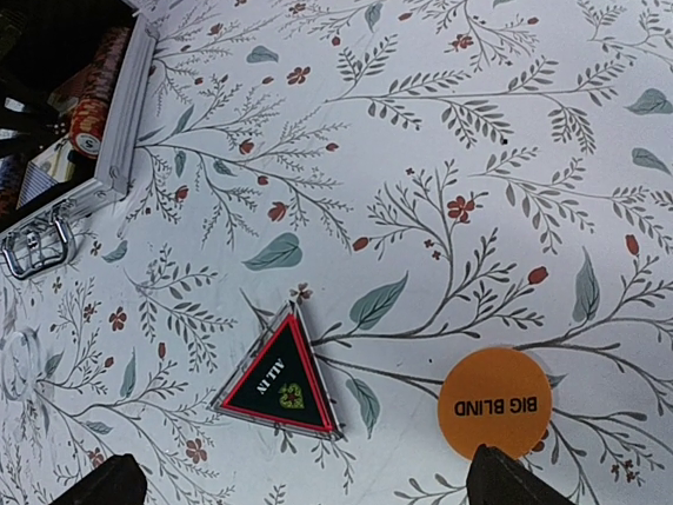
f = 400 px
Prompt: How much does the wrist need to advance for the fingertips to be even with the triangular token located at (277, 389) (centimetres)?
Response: 8.2 centimetres

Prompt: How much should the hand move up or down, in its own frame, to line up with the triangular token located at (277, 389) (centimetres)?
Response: 4.0 centimetres down

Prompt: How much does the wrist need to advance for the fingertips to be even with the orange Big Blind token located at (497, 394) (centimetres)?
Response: 4.7 centimetres

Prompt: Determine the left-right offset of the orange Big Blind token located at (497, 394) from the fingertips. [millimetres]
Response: 79 millimetres right

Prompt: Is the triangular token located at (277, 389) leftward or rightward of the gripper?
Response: left

